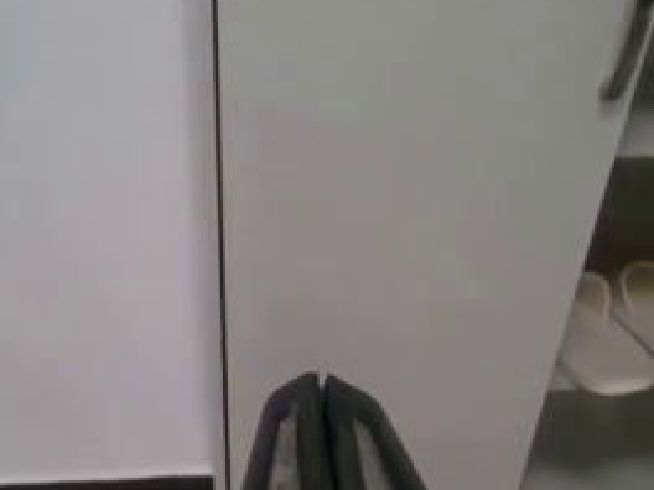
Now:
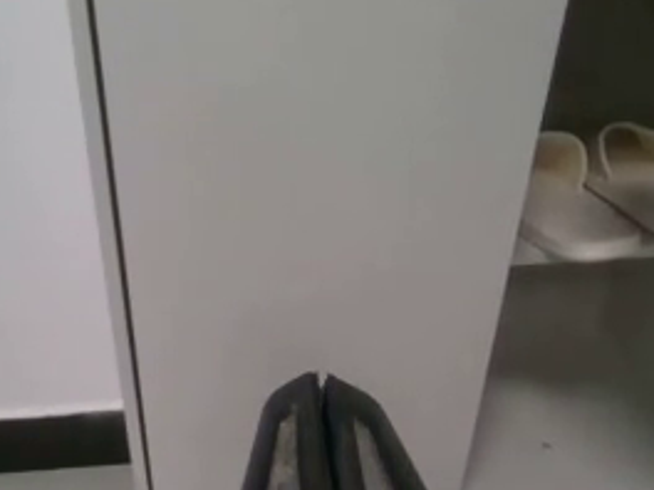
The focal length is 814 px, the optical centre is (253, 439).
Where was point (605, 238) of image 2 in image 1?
[626, 376]
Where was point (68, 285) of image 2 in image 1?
[152, 372]
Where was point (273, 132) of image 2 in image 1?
[362, 317]
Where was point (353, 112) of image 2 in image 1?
[426, 303]
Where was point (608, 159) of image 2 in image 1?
[629, 296]
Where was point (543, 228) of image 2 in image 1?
[573, 362]
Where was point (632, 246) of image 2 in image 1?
[649, 381]
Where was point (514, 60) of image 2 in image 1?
[556, 266]
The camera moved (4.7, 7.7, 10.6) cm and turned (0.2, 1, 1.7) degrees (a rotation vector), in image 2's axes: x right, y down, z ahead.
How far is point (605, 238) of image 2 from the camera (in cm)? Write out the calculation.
Same point in image 1: (626, 376)
Lens distortion: small
With the camera's turn undone = (626, 376) rotated by (-0.2, -1, -1.7) degrees = (607, 369)
Disparity in y = 369 - 238 = 131 px
Pixels from centre = 369 - 439 = -70 px
Depth = (focal length * move down - pixels from centre * move ahead) / disparity = (814 * 7.7 - (-70) * 10.6) / 131 = (6267.8 - (-742)) / 131 = 7009.8 / 131 = 53.5 cm
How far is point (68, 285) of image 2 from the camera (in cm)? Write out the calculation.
Same point in image 1: (152, 372)
Lens distortion: small
With the camera's turn undone = (152, 372) rotated by (-0.2, -1, -1.7) degrees = (136, 378)
Disparity in y = 378 - 285 = 93 px
Pixels from centre = 378 - 439 = -61 px
Depth = (focal length * move down - pixels from centre * move ahead) / disparity = (814 * 7.7 - (-61) * 10.6) / 93 = (6267.8 - (-646.6)) / 93 = 6914.4 / 93 = 74.3 cm
